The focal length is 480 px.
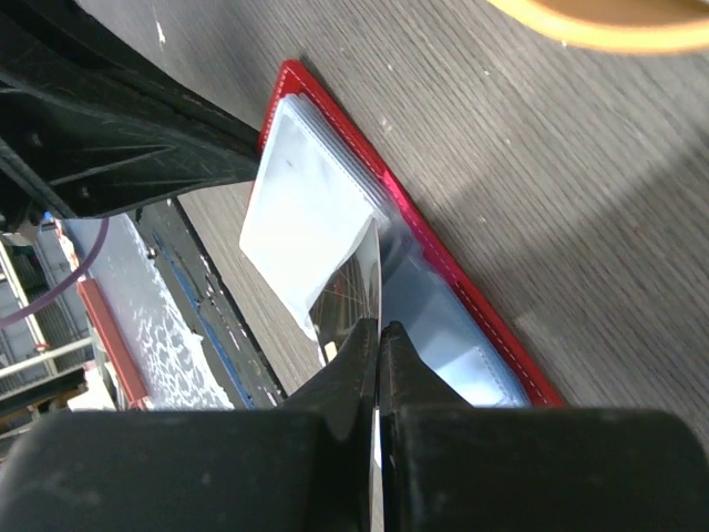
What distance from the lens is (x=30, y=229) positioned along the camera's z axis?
19.8cm

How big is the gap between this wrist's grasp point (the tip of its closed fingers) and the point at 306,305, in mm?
64

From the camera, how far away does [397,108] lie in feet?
0.48

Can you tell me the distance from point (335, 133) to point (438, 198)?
0.05 m

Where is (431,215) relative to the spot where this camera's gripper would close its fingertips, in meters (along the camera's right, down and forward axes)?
(0.017, -0.036, 0.001)

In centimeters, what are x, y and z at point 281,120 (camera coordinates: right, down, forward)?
(-2.5, -5.2, 17.3)

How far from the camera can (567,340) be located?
0.407 feet

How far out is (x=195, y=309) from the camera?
0.38 meters

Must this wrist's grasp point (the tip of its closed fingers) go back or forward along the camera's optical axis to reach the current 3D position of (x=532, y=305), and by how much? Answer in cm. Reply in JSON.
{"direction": "back", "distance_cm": 1.9}

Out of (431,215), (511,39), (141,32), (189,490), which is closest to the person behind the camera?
(189,490)

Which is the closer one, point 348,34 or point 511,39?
point 511,39

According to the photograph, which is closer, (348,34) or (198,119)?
(348,34)

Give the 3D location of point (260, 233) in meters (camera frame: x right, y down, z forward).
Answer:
(-0.041, -0.015, 0.218)

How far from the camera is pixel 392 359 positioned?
0.10 metres

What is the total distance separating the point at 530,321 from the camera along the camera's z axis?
132 mm

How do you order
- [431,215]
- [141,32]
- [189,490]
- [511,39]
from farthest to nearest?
[141,32] → [431,215] → [511,39] → [189,490]

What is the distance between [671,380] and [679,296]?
0.02 metres

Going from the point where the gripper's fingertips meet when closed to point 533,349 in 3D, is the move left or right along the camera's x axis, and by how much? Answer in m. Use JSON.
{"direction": "right", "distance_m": 0.044}

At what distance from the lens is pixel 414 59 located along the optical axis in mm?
135

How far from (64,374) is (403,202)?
13.440ft

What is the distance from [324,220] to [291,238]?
2.6cm

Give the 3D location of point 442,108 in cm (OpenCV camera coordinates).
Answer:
(2.5, -4.4, 13.3)

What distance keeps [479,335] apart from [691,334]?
0.182ft

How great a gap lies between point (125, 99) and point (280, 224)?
0.07 meters

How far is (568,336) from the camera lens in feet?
0.40

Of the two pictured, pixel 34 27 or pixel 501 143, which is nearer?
pixel 501 143

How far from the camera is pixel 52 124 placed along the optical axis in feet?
0.59
